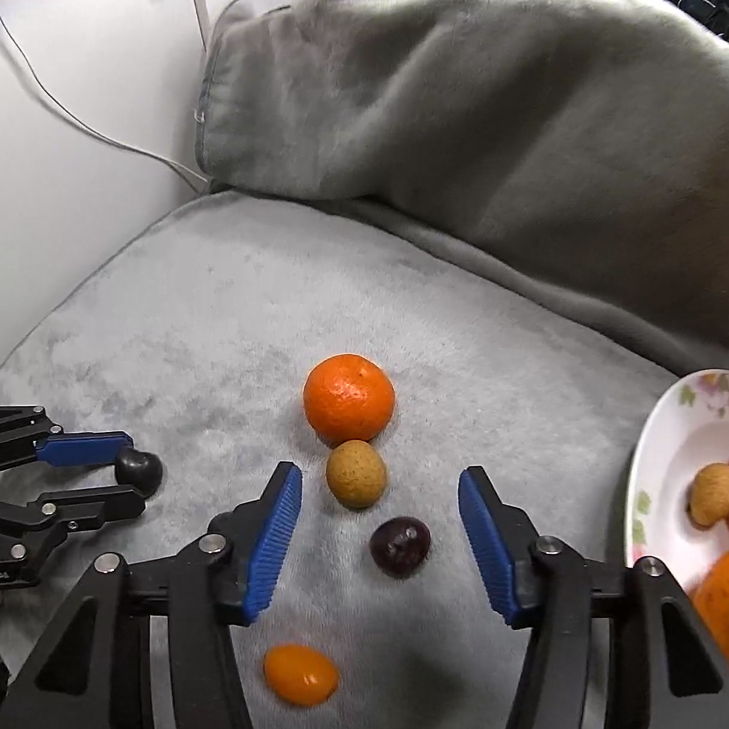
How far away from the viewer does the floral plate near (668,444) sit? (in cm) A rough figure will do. Close to 13 cm.
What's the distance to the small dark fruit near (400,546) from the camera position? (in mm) That's 126 mm.
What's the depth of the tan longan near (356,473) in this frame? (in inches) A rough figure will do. It's 6 in away.
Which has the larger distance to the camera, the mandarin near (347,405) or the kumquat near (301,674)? The more distant is the mandarin.
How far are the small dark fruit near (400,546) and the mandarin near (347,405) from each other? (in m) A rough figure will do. It's about 0.06 m.
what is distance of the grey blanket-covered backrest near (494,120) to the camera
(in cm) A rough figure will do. It's 16 cm away.
